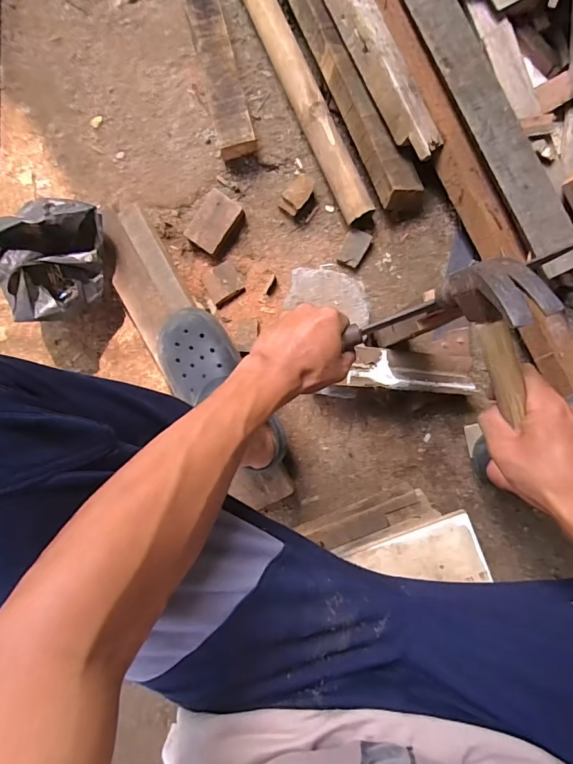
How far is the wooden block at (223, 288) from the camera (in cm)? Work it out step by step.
Endpoints: (207, 295), (240, 273)
Actual size: about 6.9 cm
Size in pixels = sqrt((240 - 207)^2 + (295 - 273)^2) = 40 px
Focal length: about 440 px
Depth = focal length * actual size / size in pixels = 440 * 6.9 / 40 = 75.9 cm
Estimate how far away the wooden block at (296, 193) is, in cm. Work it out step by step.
Endpoints: (311, 177), (283, 211)
Actual size: about 7.5 cm
Size in pixels = sqrt((311 - 283)^2 + (211 - 177)^2) = 44 px
Depth = focal length * actual size / size in pixels = 440 * 7.5 / 44 = 75.0 cm
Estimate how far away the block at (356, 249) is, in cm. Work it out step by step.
Endpoints: (363, 231), (345, 267)
Actual size: about 6.8 cm
Size in pixels = sqrt((363 - 345)^2 + (267 - 231)^2) = 40 px
Depth = focal length * actual size / size in pixels = 440 * 6.8 / 40 = 74.8 cm
